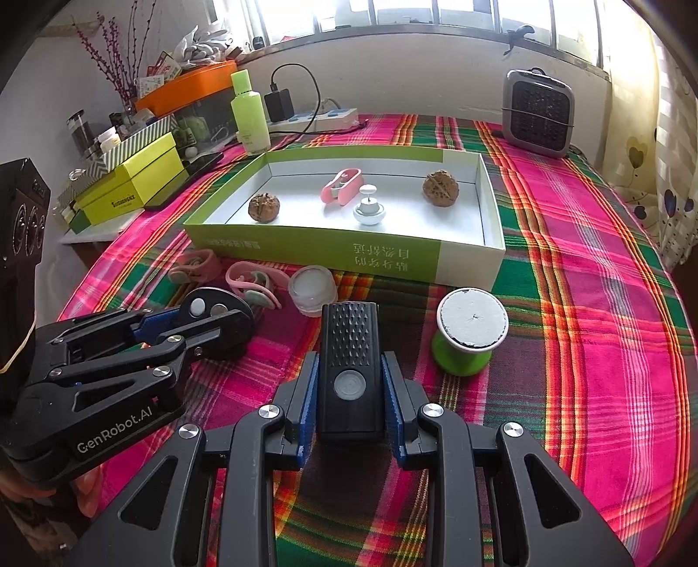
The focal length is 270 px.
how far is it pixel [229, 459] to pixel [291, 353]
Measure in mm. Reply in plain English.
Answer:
They're about 91 mm apart.
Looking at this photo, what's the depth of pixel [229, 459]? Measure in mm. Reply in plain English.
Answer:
The depth is 56 mm.
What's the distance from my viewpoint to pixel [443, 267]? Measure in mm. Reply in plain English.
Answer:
Somewhere near 149 mm.
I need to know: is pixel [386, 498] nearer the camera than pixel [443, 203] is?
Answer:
Yep.
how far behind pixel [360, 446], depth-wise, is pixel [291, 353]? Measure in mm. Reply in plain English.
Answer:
Approximately 38 mm.
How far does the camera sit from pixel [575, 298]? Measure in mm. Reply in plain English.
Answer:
The camera is 135 mm from pixel [575, 298].
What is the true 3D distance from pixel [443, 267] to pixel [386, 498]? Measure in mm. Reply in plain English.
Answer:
Approximately 125 mm.
